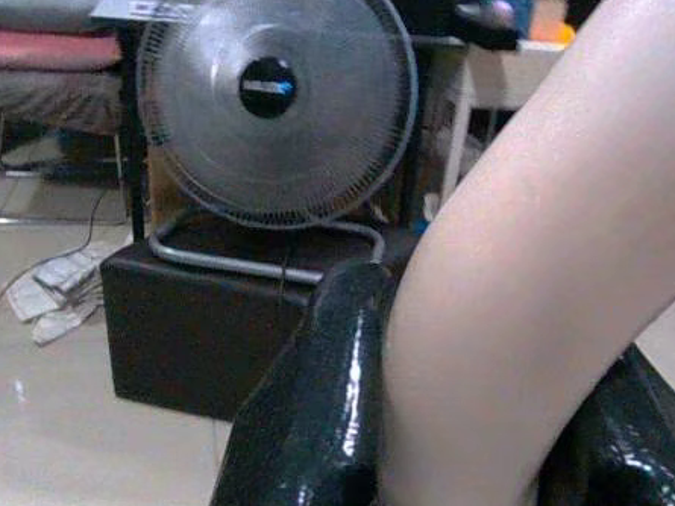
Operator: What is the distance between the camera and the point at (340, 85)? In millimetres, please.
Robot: 935
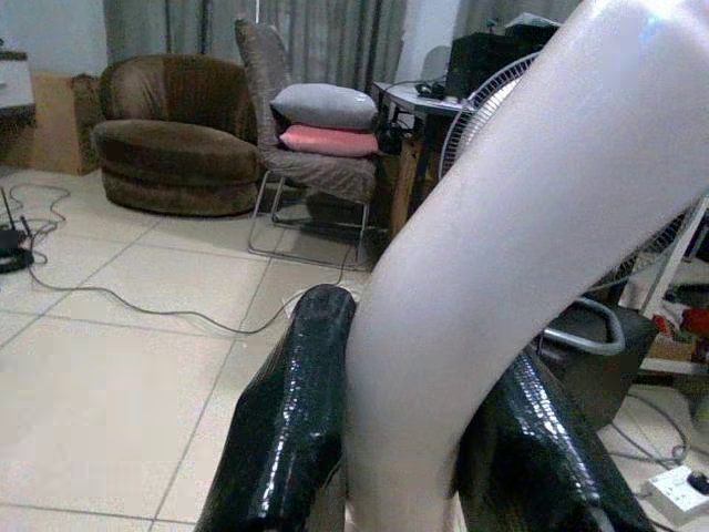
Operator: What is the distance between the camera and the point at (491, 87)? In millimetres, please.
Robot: 831
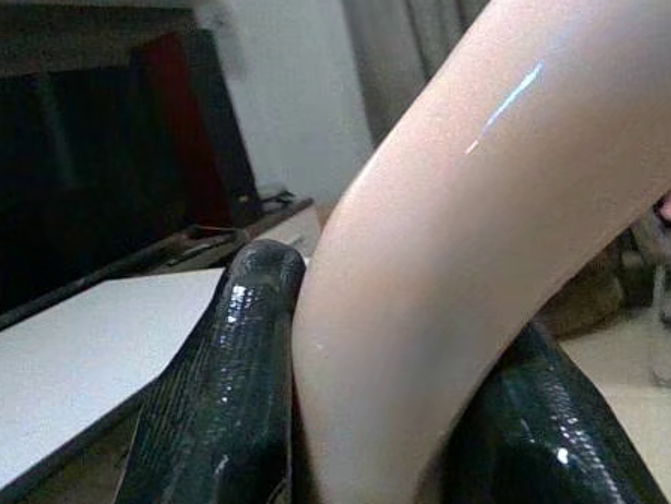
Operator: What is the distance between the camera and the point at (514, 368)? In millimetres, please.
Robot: 66
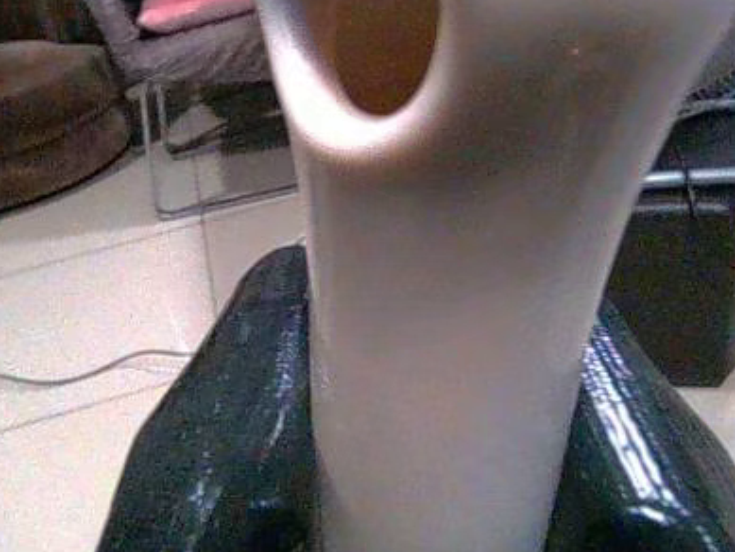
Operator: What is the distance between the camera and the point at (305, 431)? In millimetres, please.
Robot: 64
